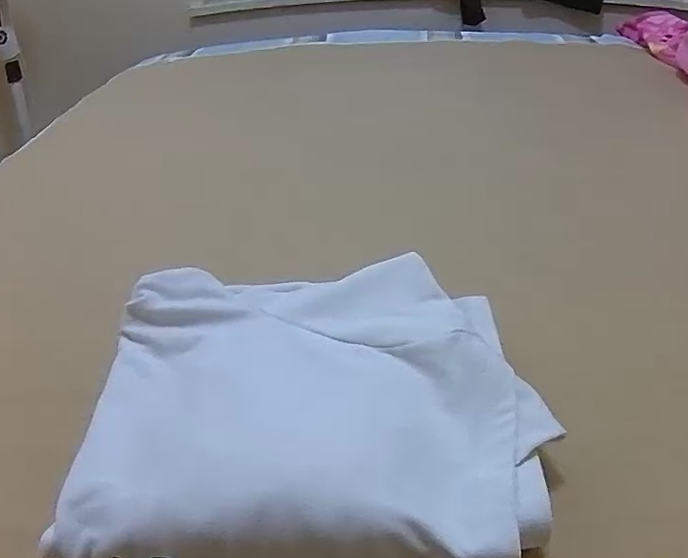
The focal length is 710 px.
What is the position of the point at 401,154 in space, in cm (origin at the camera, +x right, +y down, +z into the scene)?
(6.8, -15.4, 88.0)

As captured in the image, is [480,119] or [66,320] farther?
[480,119]

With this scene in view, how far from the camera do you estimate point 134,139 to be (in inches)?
41.53

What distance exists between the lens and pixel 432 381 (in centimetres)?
43.2

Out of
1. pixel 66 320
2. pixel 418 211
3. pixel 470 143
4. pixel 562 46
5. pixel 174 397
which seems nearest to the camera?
pixel 174 397

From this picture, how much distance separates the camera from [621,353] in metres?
0.491

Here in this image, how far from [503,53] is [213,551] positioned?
126.8 centimetres

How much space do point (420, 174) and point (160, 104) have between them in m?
0.621

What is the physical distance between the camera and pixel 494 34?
154.8 centimetres

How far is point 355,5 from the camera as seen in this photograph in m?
2.027

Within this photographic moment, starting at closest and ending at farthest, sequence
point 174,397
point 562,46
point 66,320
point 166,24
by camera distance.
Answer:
point 174,397 → point 66,320 → point 562,46 → point 166,24

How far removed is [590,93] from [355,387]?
88.3 cm

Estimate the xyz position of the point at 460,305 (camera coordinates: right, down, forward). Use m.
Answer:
(0.083, 0.018, 0.513)

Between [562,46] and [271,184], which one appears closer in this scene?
[271,184]

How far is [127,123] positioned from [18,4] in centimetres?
125.2

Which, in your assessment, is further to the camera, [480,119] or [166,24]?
[166,24]

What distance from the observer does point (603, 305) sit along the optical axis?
548 millimetres

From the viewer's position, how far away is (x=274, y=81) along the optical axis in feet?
4.171

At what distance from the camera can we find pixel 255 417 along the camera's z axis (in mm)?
406

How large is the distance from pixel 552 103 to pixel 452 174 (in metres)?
0.360

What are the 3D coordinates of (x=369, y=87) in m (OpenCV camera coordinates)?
(0.038, -0.322, 1.180)

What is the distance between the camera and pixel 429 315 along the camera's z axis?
19.20 inches

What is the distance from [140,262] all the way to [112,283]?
0.042 meters
